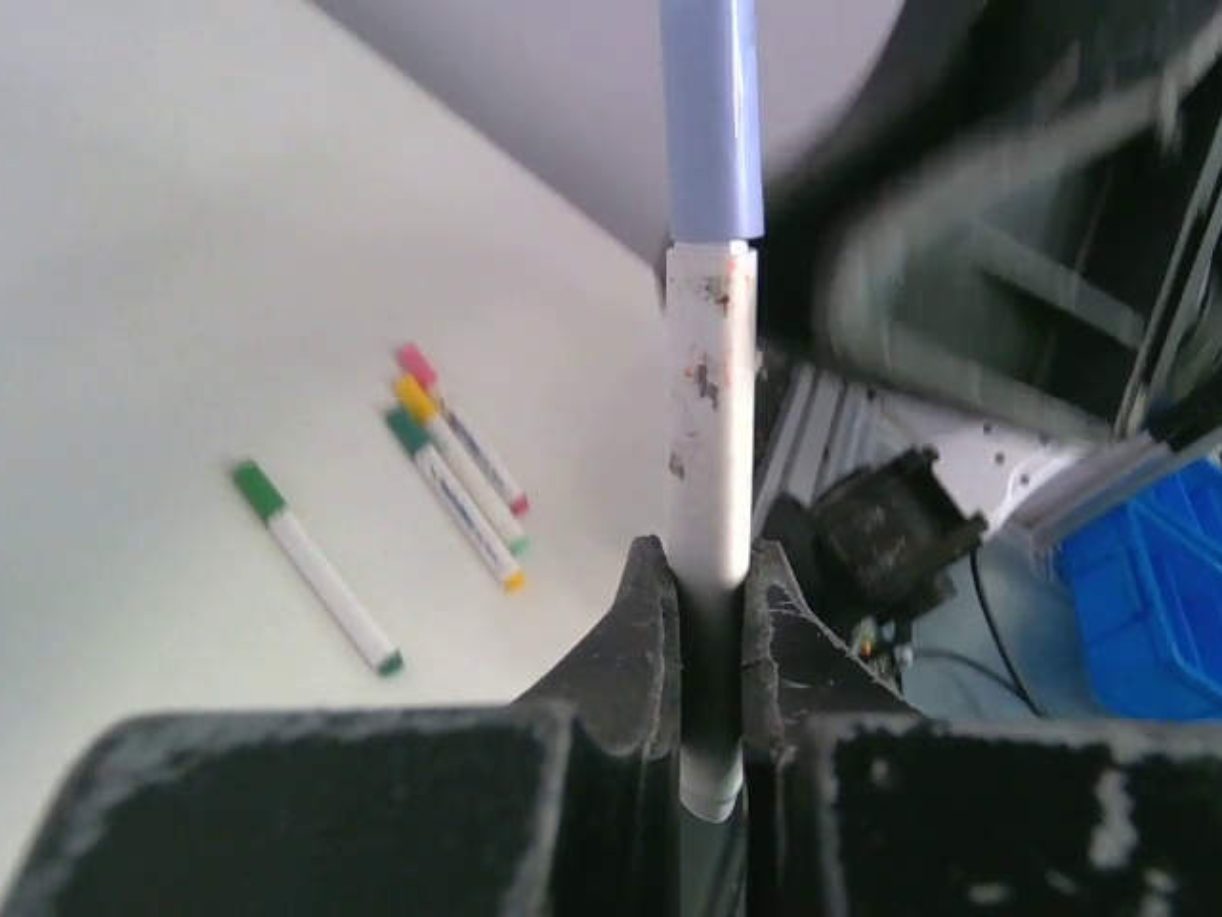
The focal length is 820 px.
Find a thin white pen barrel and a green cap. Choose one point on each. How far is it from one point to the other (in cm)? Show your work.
Thin white pen barrel: at (371, 640), depth ≈ 37.4 cm
Green cap: at (254, 482), depth ≈ 38.3 cm
Offset across the image ≈ 9.4 cm
Depth offset = 38.3 - 37.4 = 0.9 cm
Straight-line distance = sqrt(offset across the image^2 + depth offset^2) = sqrt(9.4^2 + 0.9^2) = 9.4 cm
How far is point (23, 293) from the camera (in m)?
0.38
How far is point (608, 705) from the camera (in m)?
0.08
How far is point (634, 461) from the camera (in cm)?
55.5
